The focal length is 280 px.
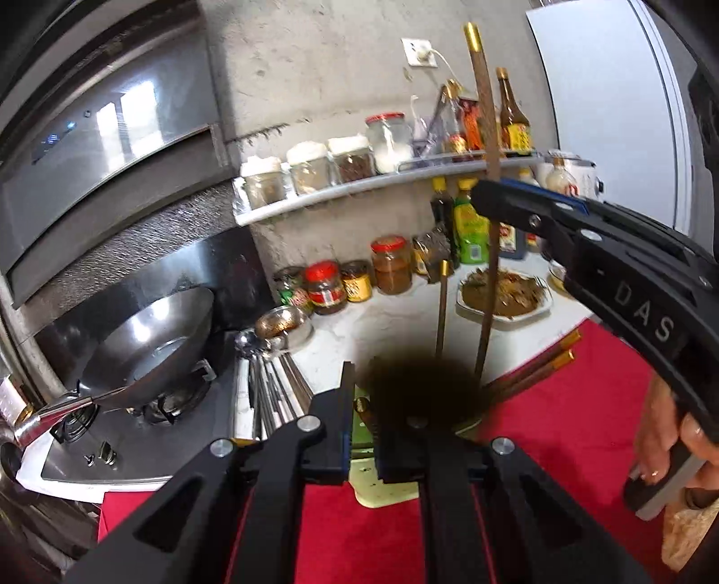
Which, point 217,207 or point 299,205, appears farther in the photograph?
point 217,207

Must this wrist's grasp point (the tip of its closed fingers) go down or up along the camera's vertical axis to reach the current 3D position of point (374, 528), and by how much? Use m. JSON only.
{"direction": "down", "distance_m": 0.212}

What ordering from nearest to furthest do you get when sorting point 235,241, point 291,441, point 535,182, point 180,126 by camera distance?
point 291,441 < point 180,126 < point 235,241 < point 535,182

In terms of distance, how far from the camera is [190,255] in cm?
56.1

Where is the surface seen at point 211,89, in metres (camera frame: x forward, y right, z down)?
(0.373, -0.297, -0.430)

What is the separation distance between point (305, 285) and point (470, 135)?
1.812 feet

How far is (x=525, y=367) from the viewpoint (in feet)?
1.243

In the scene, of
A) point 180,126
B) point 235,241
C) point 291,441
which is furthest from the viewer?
point 235,241

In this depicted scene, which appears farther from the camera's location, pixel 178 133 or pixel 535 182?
pixel 535 182

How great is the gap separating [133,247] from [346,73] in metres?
0.655

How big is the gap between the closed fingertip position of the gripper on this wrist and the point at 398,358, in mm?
363

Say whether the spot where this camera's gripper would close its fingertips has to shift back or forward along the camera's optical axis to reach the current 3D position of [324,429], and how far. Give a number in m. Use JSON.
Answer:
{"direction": "back", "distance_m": 0.053}

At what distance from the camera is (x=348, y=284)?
658 mm

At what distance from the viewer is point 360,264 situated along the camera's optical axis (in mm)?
667

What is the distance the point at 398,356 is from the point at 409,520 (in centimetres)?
29.4

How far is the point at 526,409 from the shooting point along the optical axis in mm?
312

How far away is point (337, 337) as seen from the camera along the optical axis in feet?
1.883

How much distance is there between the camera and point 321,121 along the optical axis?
0.526 metres

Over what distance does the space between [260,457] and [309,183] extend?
0.512m

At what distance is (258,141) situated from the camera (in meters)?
0.507

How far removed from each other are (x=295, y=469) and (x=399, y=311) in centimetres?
55.8

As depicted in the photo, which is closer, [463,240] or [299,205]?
[299,205]

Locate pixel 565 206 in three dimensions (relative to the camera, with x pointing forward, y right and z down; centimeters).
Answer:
(7.3, 7.3, -3.4)

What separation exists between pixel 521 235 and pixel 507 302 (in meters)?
0.302

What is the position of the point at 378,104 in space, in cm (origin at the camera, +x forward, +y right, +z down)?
(53.9, 4.6, -47.6)

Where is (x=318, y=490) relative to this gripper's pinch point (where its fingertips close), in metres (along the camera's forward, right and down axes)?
(0.153, -0.049, 0.197)

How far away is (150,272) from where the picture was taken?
538 mm
